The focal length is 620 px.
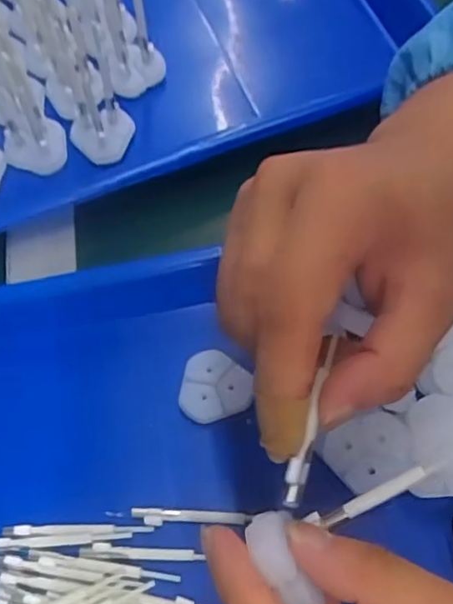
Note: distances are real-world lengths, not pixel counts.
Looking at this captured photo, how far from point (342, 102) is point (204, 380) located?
18.1 cm

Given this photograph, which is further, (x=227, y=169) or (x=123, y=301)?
(x=227, y=169)

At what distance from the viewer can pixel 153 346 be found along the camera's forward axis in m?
0.336

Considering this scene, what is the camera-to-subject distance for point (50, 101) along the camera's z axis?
1.338 feet

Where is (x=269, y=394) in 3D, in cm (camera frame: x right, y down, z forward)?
(1.4, 3.0, 19.6)

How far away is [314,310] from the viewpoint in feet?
0.632

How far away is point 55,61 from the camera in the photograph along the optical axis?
39.6 centimetres

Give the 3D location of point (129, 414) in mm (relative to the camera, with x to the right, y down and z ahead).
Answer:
(-53, 62, 332)

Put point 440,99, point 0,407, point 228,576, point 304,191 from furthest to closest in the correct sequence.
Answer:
point 0,407 > point 440,99 > point 304,191 > point 228,576

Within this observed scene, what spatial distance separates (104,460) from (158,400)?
4.3 centimetres

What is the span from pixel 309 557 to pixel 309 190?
0.116 m

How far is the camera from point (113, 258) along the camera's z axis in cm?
40.6

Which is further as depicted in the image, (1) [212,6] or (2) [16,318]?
(1) [212,6]

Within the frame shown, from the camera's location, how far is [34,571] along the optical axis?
10.47 inches

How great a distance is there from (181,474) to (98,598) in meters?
0.088

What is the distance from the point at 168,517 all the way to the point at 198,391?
64 mm

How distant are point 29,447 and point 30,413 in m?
0.018

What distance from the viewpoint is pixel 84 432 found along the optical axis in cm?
32.7

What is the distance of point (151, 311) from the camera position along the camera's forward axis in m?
0.333

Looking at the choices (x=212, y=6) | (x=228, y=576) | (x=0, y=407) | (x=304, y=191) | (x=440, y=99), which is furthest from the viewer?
(x=212, y=6)

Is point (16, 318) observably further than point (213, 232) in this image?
No

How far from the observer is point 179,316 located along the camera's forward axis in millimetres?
335

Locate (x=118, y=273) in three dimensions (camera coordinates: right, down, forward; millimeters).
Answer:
(-55, -13, 323)
